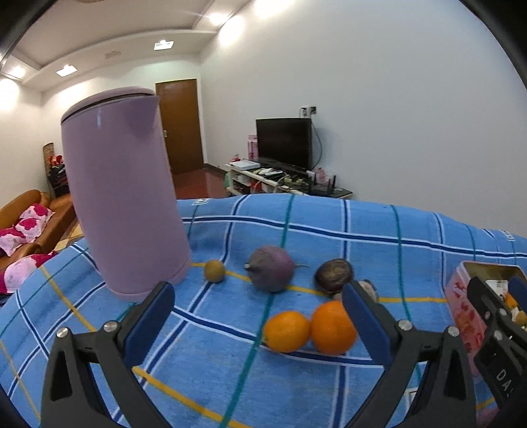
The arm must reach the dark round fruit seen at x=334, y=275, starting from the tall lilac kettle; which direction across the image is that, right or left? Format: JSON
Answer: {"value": "right"}
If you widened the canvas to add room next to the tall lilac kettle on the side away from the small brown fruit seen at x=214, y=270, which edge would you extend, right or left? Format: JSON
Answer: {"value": "left"}
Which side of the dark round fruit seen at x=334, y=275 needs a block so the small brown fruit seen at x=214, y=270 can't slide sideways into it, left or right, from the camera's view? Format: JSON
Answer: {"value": "left"}
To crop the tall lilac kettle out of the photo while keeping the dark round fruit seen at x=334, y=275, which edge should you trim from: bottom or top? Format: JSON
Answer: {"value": "top"}
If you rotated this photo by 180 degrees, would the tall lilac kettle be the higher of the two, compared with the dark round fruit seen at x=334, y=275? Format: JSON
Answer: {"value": "no"}
